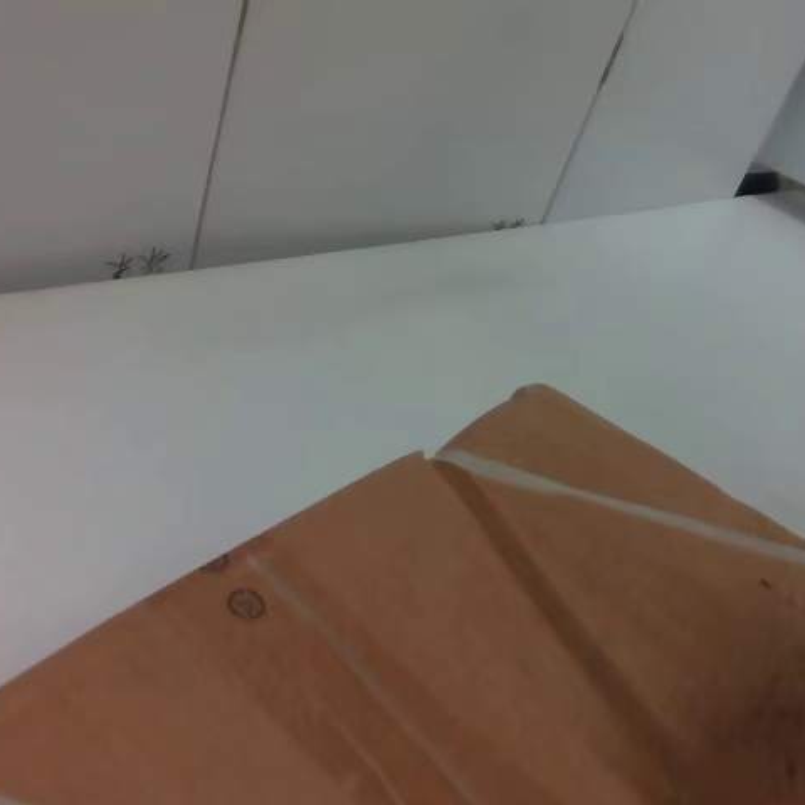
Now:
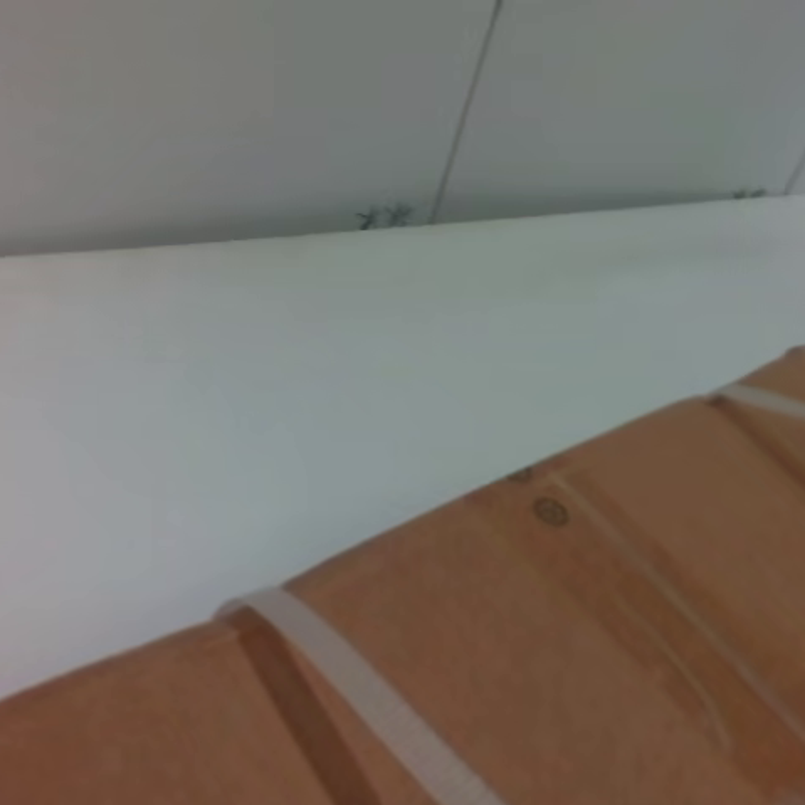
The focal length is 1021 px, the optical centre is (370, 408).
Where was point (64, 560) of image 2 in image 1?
out of view
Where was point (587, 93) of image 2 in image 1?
[339, 133]
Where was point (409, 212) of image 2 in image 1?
[166, 257]
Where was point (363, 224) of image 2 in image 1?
[116, 273]
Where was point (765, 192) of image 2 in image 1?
[524, 222]
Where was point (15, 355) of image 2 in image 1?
out of view
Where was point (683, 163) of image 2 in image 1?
[442, 198]
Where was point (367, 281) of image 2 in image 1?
[116, 335]
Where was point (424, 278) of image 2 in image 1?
[180, 328]
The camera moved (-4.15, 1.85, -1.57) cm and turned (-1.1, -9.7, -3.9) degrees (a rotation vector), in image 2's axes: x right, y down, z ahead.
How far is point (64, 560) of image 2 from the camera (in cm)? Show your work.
Match in image 1: out of view, so can't triangulate
Estimated depth ≈ 42.2 cm
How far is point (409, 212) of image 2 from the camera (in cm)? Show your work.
Match in image 1: (166, 257)
Lens distortion: small
With the camera's turn undone = (166, 257) rotated by (1.1, 9.7, 3.9) degrees = (352, 232)
Disparity in x = 352 − 409 = -57 px
Pixels from centre = 352 − 370 = -18 px
Depth = (focal length × move right − pixels from centre × move ahead) ÷ disparity = (1021 × (-4.15) − (-18) × (-1.57)) ÷ (-57) = (-4237.15 − 28.26) ÷ (-57) = -4265.41 ÷ (-57) = 74.8 cm
